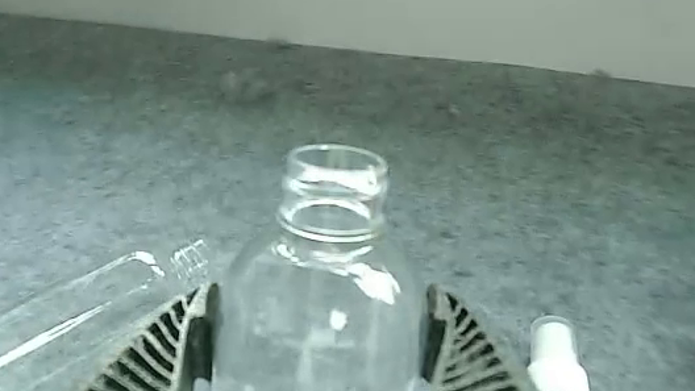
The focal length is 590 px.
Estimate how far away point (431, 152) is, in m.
0.364
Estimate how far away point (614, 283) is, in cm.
27.4
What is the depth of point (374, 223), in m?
0.115
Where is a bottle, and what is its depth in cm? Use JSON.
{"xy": [317, 387], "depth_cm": 10.5}
